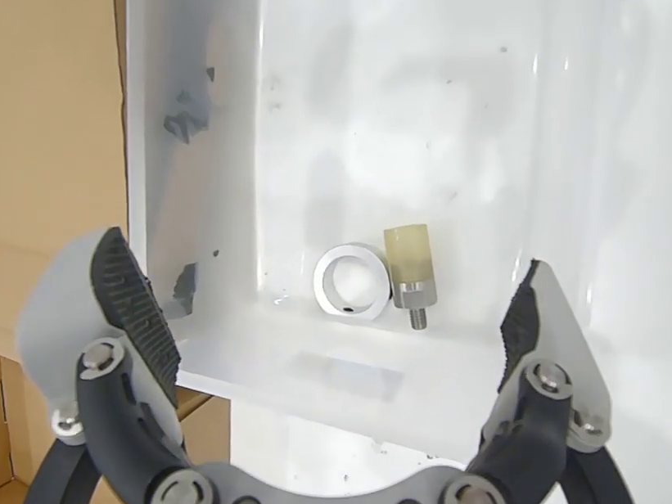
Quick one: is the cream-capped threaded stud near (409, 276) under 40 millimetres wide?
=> Yes.
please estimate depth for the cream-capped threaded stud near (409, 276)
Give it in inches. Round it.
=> Roughly 9 inches.
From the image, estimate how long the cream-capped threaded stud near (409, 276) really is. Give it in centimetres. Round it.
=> Roughly 6 centimetres.
